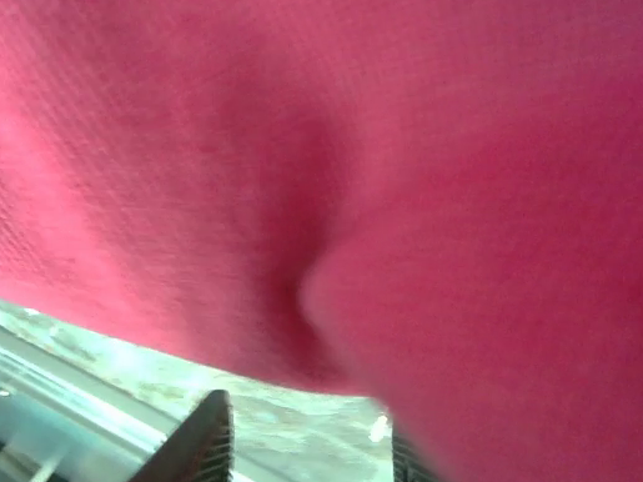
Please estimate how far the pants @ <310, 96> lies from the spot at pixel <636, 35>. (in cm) The real-world distance between the pants @ <310, 96> and the spot at pixel <636, 35> is approximately 3.5 cm.
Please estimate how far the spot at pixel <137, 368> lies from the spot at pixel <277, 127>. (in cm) The real-world distance between the spot at pixel <137, 368> and the spot at pixel <277, 127> is approximately 15.6 cm.
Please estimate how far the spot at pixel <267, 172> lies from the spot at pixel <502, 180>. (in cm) The real-world distance between the spot at pixel <267, 172> and the spot at pixel <502, 180> is approximately 3.0 cm.
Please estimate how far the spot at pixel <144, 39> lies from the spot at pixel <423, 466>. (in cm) The real-world distance between the spot at pixel <144, 39> and the spot at pixel <423, 466> is approximately 7.0 cm.
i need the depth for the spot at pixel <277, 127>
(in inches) From the viewpoint of this photo, the spot at pixel <277, 127> is 2.5 in away.
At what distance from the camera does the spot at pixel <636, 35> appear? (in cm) The distance between the lens and the spot at pixel <636, 35> is 4.9 cm.
